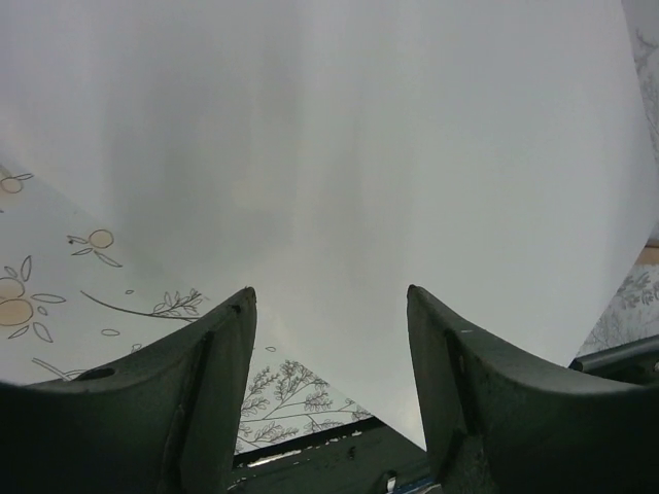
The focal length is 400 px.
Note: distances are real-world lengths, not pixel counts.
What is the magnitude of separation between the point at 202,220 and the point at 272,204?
3.4cm

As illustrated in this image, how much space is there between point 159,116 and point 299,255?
0.091m

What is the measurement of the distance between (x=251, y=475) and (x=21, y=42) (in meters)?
0.226

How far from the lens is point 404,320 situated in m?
0.255

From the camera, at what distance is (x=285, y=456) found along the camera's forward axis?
0.234 meters

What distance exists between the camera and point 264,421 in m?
0.222

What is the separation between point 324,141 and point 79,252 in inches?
4.70

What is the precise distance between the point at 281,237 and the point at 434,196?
0.099 meters

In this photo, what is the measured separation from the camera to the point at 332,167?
0.206m

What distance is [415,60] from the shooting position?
21.5 centimetres

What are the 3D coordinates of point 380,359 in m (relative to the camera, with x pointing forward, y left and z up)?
(0.253, -0.028, -0.070)

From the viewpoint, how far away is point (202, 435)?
9.0cm

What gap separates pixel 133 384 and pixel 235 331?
5.3 cm

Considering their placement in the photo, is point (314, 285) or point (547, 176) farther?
point (547, 176)

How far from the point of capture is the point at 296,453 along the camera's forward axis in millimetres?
237

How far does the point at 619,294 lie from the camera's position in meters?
0.379

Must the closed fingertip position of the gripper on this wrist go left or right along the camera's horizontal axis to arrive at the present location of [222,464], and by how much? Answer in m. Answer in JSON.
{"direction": "left", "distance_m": 0.028}

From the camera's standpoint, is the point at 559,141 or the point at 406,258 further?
the point at 559,141

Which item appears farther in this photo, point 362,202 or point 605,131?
point 605,131

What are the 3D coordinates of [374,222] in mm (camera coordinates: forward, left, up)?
(227, -22, 14)

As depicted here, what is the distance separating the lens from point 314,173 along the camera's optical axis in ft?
0.665

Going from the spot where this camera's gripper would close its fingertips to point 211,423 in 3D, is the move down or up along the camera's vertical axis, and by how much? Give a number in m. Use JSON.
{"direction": "down", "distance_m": 0.023}

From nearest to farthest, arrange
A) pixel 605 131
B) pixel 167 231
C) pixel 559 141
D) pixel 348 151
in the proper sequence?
pixel 167 231, pixel 348 151, pixel 559 141, pixel 605 131

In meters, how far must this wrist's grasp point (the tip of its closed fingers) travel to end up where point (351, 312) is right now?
0.087

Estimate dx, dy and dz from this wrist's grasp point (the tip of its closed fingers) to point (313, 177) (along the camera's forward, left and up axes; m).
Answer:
(0.054, 0.009, 0.055)

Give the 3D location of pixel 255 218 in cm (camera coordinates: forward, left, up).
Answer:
(19.4, 3.8, 1.4)

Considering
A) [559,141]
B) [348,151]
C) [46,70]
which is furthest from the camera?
[559,141]
